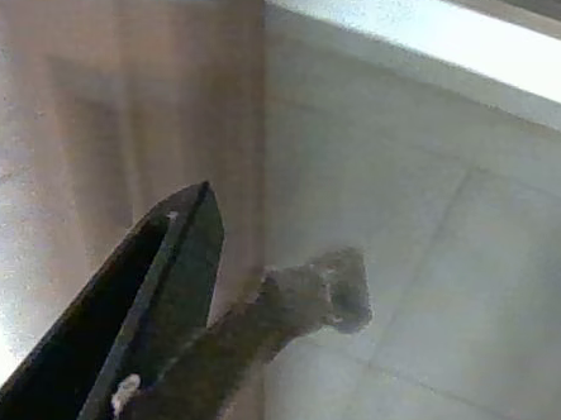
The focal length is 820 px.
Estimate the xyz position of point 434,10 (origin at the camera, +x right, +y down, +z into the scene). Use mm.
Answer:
(351, -456, 1835)

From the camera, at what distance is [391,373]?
139.5 centimetres

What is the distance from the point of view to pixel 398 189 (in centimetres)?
168.5

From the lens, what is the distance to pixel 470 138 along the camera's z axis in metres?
1.785

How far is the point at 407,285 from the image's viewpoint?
151.9 cm

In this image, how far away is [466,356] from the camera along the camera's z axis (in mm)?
1418

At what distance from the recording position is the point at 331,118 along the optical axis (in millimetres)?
1819

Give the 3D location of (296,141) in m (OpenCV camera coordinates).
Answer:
(0.042, -0.146, 1.769)

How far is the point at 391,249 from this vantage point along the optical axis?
1.576 meters

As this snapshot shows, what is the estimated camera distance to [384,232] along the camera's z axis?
1606 millimetres

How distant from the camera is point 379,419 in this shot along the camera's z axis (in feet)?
4.380
